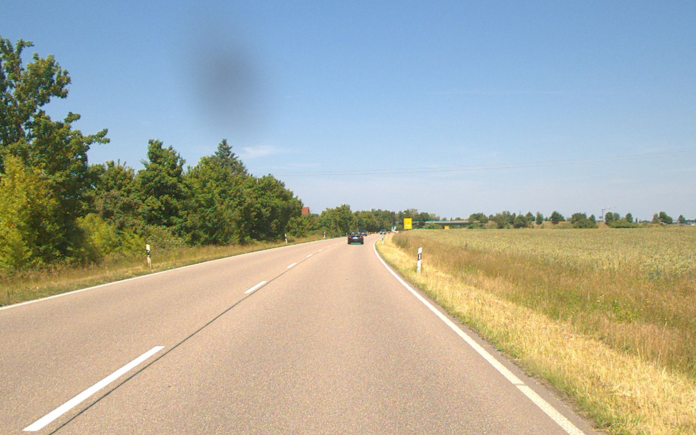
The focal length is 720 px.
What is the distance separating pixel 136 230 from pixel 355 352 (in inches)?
1198

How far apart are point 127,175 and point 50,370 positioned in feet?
155

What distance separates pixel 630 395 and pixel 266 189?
72468 millimetres

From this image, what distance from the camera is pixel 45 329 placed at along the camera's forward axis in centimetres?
1087

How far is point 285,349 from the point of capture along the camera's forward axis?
9.22m

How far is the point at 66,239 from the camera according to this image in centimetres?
2714

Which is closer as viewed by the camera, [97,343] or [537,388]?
[537,388]

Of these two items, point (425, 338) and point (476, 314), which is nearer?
point (425, 338)

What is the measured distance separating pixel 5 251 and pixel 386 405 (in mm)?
20158

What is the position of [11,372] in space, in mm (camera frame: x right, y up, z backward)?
(-3547, -1562, -7587)

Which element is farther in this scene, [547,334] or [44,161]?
[44,161]

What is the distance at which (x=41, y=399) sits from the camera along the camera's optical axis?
21.0 feet

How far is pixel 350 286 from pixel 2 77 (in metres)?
16.5

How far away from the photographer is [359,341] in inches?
391

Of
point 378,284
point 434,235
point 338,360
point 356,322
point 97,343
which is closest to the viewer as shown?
point 338,360

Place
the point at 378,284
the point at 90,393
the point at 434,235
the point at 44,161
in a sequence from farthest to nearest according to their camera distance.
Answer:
the point at 434,235 → the point at 44,161 → the point at 378,284 → the point at 90,393

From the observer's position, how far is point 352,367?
8108mm

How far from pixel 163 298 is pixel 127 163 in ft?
129

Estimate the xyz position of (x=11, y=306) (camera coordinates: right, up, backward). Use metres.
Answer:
(-6.42, -1.62, -13.73)

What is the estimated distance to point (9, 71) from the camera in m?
28.1

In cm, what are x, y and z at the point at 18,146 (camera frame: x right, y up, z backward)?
(-1188, 244, -2604)

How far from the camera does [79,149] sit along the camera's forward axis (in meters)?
26.5

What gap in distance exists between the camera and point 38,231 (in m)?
25.3
